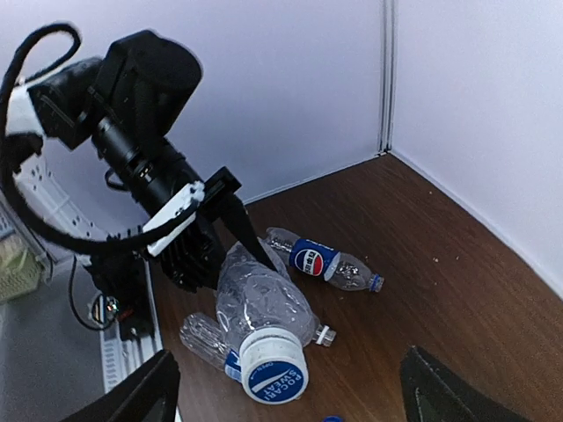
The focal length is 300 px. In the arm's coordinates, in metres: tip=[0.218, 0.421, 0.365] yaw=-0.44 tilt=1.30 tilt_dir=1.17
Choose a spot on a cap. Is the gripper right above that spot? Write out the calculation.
Cap: pixel (274, 371)
Spot straight below the gripper: (302, 395)
Error right in the picture ≈ -0.010 m
Error up in the picture ≈ 0.010 m
Picture right, in the arm's axes = (cos(yaw), sin(yaw)) = (cos(-0.44), sin(-0.44)) = (0.905, -0.426)
Picture up, in the arm's axes = (-sin(yaw), cos(yaw)) = (0.426, 0.905)
Move = error right * picture right + error up * picture up = -0.010 * (0.905, -0.426) + 0.010 * (0.426, 0.905) = (-0.005, 0.013) m
Goal = tip + move = (0.218, 0.421) + (-0.005, 0.013) = (0.213, 0.434) m
Distance to move = sqrt((-0.005)^2 + 0.013^2) = 0.014 m
Lined up (within 0.02 m)? 0.014 < 0.02, so yes
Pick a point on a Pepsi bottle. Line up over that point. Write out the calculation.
Pepsi bottle: pixel (313, 258)
Spot straight below the gripper: (302, 395)
Error right in the picture ≈ 0.002 m
Error up in the picture ≈ 0.301 m
Picture right, in the arm's axes = (cos(yaw), sin(yaw)) = (cos(-0.44), sin(-0.44)) = (0.905, -0.426)
Picture up, in the arm's axes = (-sin(yaw), cos(yaw)) = (0.426, 0.905)
Move = error right * picture right + error up * picture up = 0.002 * (0.905, -0.426) + 0.301 * (0.426, 0.905) = (0.130, 0.272) m
Goal = tip + move = (0.218, 0.421) + (0.130, 0.272) = (0.348, 0.693) m
Distance to move = sqrt(0.130^2 + 0.272^2) = 0.301 m
Already lined up (within 0.02 m)? 0.301 >= 0.02, so no
